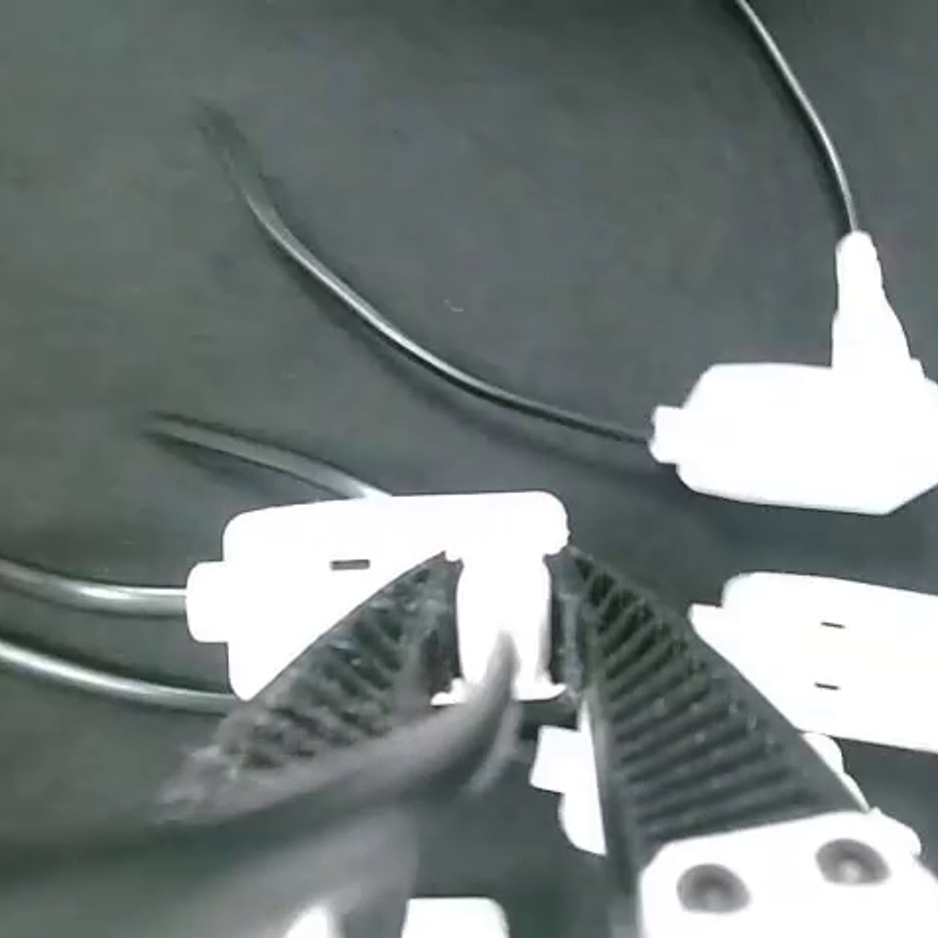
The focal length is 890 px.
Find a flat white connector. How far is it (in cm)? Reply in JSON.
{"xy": [858, 661], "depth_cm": 16.5}
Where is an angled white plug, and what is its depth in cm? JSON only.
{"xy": [799, 436], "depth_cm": 17.0}
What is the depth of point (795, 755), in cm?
8.9
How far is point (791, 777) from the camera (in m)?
0.087
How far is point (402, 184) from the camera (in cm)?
19.8
